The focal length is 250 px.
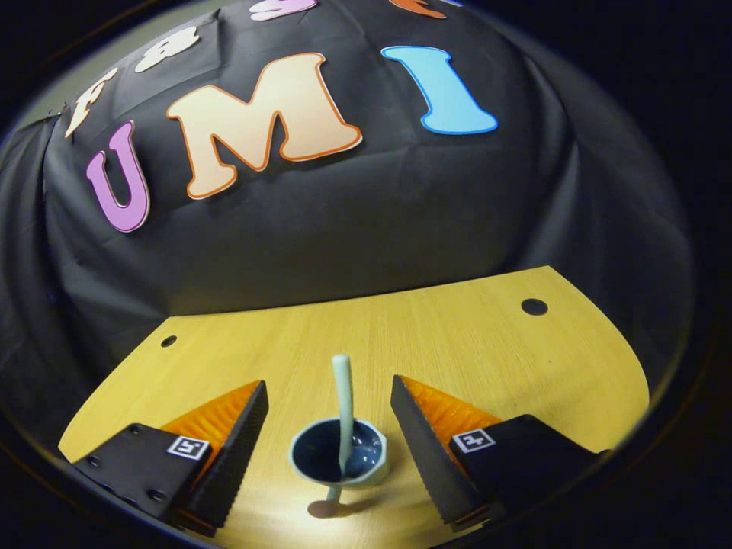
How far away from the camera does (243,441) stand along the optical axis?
2.91 inches

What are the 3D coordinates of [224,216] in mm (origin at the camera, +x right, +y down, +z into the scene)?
(-279, -135, 419)

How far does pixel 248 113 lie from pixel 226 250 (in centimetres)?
33.1

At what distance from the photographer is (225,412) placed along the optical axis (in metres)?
0.09

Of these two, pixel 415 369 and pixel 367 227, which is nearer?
pixel 415 369

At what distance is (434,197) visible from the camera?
0.42 m

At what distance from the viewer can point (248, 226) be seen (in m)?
0.43

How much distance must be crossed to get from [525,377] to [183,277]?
709 mm

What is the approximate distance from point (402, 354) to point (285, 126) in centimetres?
48.0

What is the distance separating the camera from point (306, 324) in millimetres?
460

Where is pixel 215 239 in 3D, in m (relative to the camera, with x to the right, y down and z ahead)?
(-0.314, -0.087, 0.441)

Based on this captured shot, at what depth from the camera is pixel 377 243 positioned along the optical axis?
46.6cm

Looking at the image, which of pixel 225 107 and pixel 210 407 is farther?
pixel 225 107

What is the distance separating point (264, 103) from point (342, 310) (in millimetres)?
500

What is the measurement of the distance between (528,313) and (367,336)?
0.29 m

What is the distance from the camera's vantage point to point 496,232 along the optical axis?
1.519 feet

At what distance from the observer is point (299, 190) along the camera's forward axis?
1.341 ft

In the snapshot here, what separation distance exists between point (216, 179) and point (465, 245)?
52.3 cm

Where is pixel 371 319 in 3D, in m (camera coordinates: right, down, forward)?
(0.012, 0.093, 0.443)

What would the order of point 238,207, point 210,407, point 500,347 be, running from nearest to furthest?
point 210,407, point 500,347, point 238,207

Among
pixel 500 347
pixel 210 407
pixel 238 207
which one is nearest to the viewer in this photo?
pixel 210 407

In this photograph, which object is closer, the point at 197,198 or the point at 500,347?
the point at 500,347

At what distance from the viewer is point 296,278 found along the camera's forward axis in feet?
1.63
